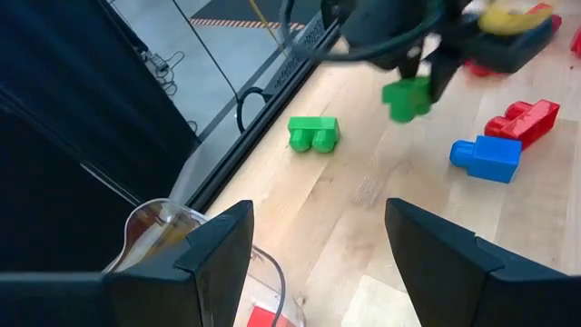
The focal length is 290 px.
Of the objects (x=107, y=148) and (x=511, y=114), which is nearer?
(x=511, y=114)

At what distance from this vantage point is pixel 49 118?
1.034m

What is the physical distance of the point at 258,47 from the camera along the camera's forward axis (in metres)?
2.430

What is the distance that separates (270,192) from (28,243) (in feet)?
4.164

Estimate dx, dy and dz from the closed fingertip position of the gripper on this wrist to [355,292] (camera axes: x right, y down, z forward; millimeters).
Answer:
(49, 99, 166)

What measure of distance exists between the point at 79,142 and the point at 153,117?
0.408 metres

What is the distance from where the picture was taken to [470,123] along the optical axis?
0.355m

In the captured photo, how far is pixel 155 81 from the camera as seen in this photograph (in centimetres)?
149.9

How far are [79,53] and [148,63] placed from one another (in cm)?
181.5

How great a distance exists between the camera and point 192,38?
2.915 metres

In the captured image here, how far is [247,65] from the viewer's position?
2.307 m

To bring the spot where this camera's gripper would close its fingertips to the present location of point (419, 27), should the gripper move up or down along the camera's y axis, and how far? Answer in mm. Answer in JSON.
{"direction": "up", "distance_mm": 121}

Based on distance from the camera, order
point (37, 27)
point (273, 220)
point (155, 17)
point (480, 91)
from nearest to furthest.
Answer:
point (273, 220)
point (480, 91)
point (37, 27)
point (155, 17)

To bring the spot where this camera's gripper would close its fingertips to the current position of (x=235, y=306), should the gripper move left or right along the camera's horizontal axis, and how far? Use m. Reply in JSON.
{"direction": "left", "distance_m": 0.027}

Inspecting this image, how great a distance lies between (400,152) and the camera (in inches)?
14.05

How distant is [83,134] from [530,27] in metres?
1.377

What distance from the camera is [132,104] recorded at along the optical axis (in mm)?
1370

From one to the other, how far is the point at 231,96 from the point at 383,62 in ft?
6.505

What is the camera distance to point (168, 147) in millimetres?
1587

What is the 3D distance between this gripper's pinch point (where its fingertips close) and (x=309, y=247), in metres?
0.217

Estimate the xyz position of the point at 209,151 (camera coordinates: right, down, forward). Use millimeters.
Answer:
(-498, -92, 1752)

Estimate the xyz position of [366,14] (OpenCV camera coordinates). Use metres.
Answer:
(0.058, -0.121, 0.233)

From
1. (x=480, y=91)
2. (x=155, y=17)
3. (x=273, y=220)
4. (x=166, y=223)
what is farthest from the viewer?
(x=155, y=17)

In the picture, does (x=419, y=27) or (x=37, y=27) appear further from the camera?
(x=37, y=27)

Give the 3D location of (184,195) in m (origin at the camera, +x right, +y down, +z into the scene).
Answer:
(-0.581, 0.156, 1.580)

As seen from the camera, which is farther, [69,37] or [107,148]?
[107,148]

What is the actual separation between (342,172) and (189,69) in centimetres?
253.2
